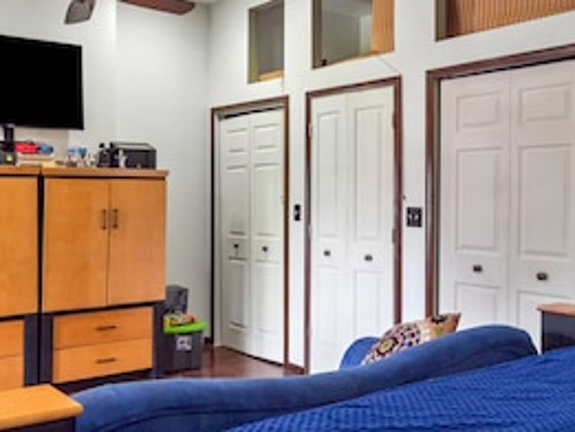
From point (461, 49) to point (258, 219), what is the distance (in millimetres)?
2084

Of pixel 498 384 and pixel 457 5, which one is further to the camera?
pixel 457 5

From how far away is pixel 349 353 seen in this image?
3.38m

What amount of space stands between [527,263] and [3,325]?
3.04 meters

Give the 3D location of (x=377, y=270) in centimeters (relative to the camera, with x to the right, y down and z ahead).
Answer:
(57, 36, 452)

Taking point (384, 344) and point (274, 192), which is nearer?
point (384, 344)

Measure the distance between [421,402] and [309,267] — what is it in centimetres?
339

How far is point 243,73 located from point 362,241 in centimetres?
180

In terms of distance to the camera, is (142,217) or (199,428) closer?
(199,428)

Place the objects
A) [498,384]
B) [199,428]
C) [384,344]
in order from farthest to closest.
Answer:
1. [384,344]
2. [498,384]
3. [199,428]

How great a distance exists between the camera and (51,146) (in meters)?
4.64

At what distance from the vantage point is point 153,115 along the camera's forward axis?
18.0ft

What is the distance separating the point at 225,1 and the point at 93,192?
2.29 metres

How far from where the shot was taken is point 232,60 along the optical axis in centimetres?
560

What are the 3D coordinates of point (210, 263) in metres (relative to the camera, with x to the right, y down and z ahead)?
(-0.70, 0.42, 5.88)

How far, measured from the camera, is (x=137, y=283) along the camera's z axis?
4465 mm

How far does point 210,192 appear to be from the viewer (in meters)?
5.86

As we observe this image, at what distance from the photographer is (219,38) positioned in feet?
18.8

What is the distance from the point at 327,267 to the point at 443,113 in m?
1.35

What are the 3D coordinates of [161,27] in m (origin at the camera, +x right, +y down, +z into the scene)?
(-1.06, -1.56, 5.53)

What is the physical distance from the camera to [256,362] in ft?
17.5

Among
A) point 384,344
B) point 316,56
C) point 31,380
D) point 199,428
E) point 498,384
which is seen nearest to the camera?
point 199,428

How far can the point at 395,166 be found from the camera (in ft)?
14.5
